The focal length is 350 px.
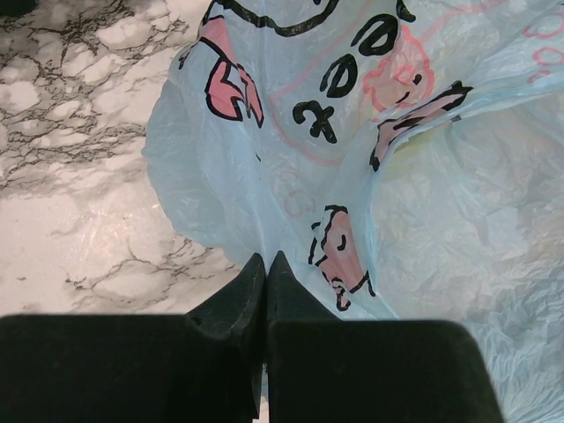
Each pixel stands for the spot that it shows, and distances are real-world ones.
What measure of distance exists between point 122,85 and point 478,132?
295mm

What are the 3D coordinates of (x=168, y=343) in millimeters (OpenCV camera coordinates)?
(-12, 13, 35)

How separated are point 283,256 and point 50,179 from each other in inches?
8.81

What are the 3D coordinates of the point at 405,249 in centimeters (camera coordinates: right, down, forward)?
(10.1, 2.8, 28.7)

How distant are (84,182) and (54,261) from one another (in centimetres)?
6.6

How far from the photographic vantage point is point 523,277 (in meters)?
0.307

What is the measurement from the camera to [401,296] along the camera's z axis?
285 mm

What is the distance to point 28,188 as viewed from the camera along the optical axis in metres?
0.262

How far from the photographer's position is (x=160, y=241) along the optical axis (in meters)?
0.278

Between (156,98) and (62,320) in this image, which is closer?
(62,320)

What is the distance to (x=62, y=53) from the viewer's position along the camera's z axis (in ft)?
0.859

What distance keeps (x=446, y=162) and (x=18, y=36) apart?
1.150 feet

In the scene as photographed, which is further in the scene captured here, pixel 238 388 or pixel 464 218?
pixel 464 218

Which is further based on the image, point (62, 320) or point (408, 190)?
point (408, 190)

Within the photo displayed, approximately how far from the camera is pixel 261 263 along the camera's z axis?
0.129 metres

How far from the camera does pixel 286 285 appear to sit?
10.2 cm

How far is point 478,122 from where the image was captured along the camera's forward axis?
28.9 cm
